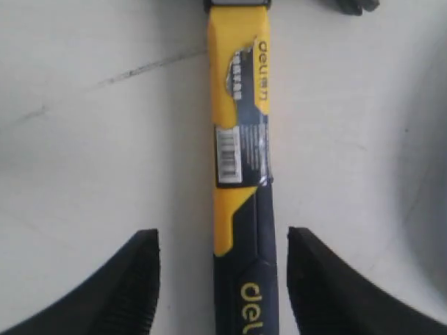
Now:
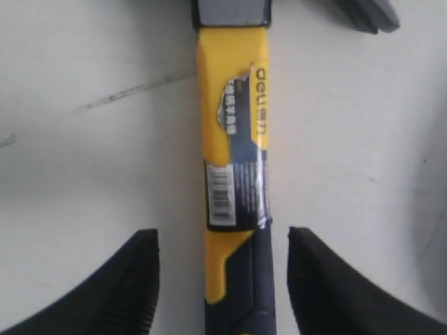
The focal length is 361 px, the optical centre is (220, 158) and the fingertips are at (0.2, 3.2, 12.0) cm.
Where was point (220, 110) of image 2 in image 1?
[228, 78]
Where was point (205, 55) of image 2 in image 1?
[215, 29]
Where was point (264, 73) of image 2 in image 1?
[265, 45]
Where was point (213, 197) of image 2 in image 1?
[221, 157]
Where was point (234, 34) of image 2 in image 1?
[240, 12]
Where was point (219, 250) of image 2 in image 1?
[226, 206]
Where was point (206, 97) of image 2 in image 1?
[216, 67]
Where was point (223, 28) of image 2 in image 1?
[231, 7]
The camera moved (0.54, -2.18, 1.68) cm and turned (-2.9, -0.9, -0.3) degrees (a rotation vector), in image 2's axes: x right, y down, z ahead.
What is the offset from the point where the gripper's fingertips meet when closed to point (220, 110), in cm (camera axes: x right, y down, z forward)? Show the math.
Same point in image 1: (228, 78)
Lens distortion: small
Corrected for the turn = (228, 78) rotated by (2.9, 0.9, 0.3) degrees = (234, 59)
Parallax in y = 59 - 110 = -51 px
Pixels from centre = 59 - 158 = -99 px
Depth = (focal length × move down - pixels from centre × move ahead) / parallax = (361 × (-2.18) - (-99) × 1.68) / (-51) = (-786.98 - (-166.32)) / (-51) = -620.66 / (-51) = 12.2 cm
Right of the camera = (x - centre x) × depth / focal length = (220 - 220) × 12.2 / 361 = 0.0 cm
Down from the camera = (y - centre y) × depth / focal length = (110 - 158) × 12.2 / 361 = -1.6 cm
Offset = (right, down, depth) - fingertips = (0.0, -1.6, 12.2) - (0.2, 3.2, 12.0) = (-0.2, -4.8, 0.2) cm
If I closed now, would that point be between the fingertips? no
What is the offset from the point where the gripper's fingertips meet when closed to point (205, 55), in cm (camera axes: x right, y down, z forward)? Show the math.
Same point in image 1: (215, 29)
Lens distortion: small
Corrected for the turn = (215, 29) rotated by (2.9, 0.9, 0.3) degrees = (221, 8)
Parallax in y = 8 - 55 = -47 px
Pixels from centre = 8 - 158 = -150 px
Depth = (focal length × move down - pixels from centre × move ahead) / parallax = (361 × (-2.18) - (-150) × 1.68) / (-47) = (-786.98 - (-252)) / (-47) = -534.98 / (-47) = 11.4 cm
Right of the camera = (x - centre x) × depth / focal length = (205 - 220) × 11.4 / 361 = -0.5 cm
Down from the camera = (y - centre y) × depth / focal length = (55 - 158) × 11.4 / 361 = -3.3 cm
Offset = (right, down, depth) - fingertips = (-0.5, -3.3, 11.4) - (0.2, 3.2, 12.0) = (-0.7, -6.5, -0.6) cm
If I closed now, would that point be between the fingertips? no
